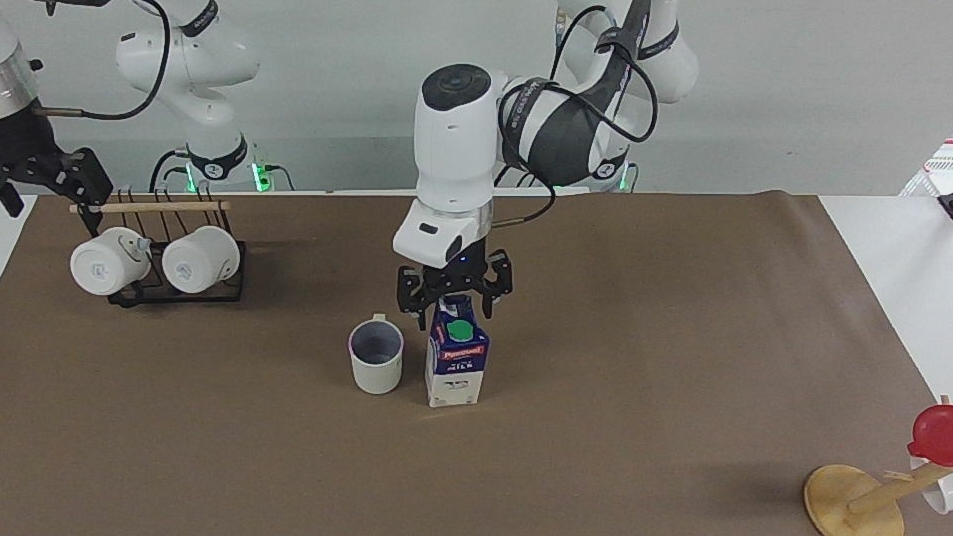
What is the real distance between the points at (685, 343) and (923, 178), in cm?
184.5
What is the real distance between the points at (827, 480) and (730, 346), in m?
0.247
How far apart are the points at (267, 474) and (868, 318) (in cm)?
106.2
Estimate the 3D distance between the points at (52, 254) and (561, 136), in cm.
96.8
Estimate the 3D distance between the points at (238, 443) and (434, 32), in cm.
121.4
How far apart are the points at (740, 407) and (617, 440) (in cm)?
21.3
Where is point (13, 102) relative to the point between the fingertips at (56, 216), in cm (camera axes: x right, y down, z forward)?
5.4, -7.7, -15.9
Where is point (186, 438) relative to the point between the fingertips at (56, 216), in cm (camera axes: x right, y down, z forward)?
6.8, 30.1, 22.1
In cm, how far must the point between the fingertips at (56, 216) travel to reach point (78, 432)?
38.1
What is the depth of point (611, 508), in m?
0.880
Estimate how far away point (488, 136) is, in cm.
61.5
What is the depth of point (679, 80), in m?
1.093
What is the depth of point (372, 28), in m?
1.611
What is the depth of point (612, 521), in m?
0.868
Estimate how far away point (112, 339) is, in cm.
102.8
